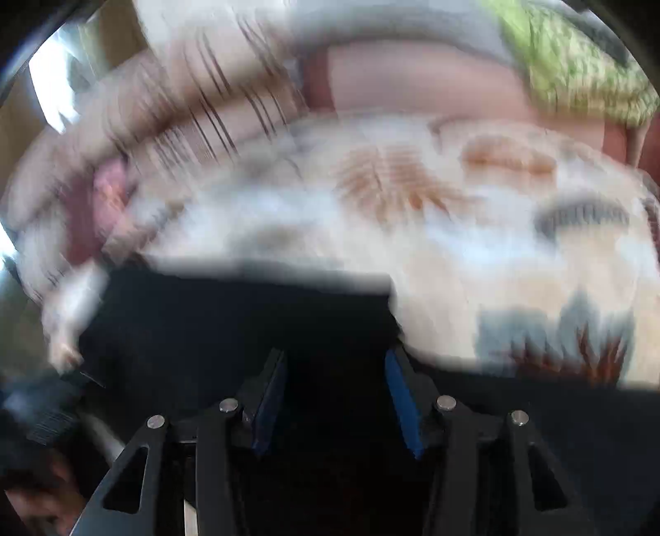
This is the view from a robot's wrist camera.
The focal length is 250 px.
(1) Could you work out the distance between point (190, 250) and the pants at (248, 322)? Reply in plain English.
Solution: roughly 14.6 cm
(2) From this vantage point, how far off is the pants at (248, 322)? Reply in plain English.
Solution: 13.6 cm, roughly.
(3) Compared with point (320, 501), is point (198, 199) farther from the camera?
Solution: Yes.
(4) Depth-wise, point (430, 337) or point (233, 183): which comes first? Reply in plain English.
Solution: It looks like point (430, 337) is nearer.
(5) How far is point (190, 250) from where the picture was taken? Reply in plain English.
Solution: It's 22.9 cm away.
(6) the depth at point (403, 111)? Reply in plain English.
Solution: It's about 41.4 cm away.
